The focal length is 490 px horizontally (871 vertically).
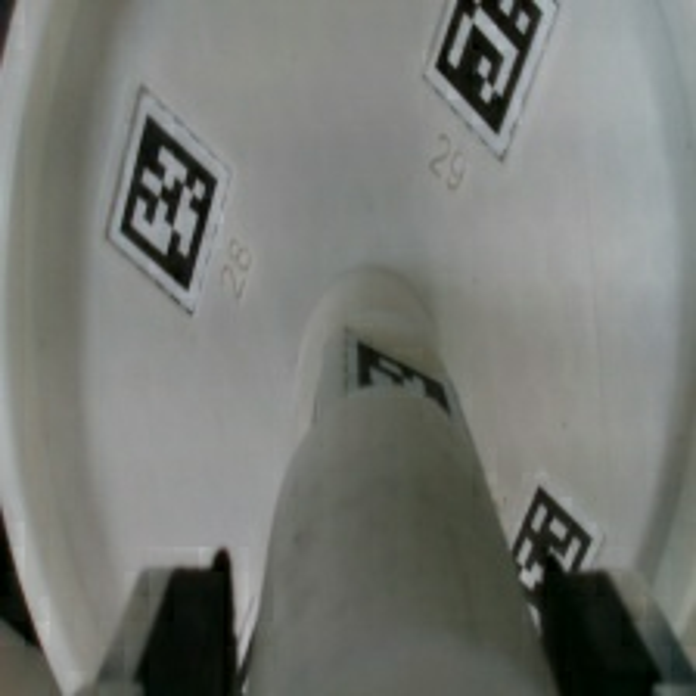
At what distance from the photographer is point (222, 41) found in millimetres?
127

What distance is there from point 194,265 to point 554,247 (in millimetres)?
100

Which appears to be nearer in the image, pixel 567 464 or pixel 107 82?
pixel 107 82

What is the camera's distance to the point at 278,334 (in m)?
0.139

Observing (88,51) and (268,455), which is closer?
(88,51)

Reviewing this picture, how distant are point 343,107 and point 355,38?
10 millimetres

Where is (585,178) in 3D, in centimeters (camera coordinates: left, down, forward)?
(-6.3, -2.5, 13.4)

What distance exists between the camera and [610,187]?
13.4 cm

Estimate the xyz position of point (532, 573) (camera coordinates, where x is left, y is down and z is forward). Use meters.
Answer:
(-0.056, 0.040, 0.153)

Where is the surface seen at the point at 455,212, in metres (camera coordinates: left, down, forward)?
(-0.028, -0.020, 0.135)

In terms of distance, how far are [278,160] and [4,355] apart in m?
0.076

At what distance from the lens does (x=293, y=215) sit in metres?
0.134

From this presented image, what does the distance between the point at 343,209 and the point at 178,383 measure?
55 mm

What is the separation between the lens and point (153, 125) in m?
0.130

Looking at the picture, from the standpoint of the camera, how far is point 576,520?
150 mm

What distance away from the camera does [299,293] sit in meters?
0.138

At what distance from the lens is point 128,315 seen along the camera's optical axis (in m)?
0.138

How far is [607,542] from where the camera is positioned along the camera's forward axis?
0.152 metres

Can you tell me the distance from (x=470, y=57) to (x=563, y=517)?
3.24 inches

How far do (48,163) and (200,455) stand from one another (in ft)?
0.193
